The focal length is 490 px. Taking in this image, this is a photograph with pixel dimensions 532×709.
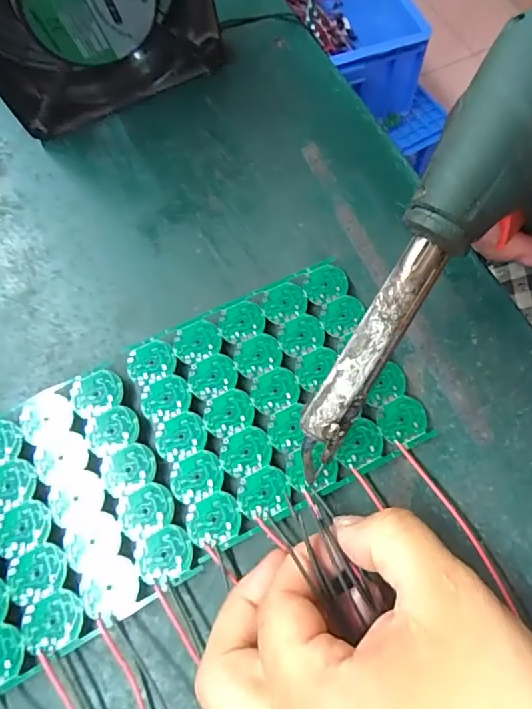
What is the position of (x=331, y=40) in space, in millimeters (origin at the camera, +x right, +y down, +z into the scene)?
(118, -547, 781)

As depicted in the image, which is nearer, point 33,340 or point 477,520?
point 477,520

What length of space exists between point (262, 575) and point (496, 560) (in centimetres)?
9.4

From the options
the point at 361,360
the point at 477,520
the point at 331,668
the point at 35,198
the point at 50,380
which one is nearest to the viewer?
the point at 331,668

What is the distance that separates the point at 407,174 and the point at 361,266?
0.208 ft

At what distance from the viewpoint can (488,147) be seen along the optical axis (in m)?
0.145

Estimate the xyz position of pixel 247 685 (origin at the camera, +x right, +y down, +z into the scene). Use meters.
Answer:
(-0.003, 0.099, 0.159)

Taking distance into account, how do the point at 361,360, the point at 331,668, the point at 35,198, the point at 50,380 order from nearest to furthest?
the point at 331,668 < the point at 361,360 < the point at 50,380 < the point at 35,198

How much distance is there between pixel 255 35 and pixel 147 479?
0.858 ft

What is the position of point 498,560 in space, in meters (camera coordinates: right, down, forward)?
(0.096, 0.083, 0.194)

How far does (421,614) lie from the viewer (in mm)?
139

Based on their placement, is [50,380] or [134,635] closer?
[134,635]

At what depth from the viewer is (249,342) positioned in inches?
8.84

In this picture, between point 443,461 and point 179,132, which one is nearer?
point 443,461

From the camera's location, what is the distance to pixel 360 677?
5.18 inches

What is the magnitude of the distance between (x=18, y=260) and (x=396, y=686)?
0.243 metres

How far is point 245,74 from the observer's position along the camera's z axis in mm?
285

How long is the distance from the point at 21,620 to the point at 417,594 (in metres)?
0.146

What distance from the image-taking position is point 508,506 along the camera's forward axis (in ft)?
0.654

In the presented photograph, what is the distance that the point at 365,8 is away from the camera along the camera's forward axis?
87.4cm

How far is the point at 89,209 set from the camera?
0.268 m

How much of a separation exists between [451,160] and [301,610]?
0.495 feet

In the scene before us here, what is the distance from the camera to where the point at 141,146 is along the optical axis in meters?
0.275
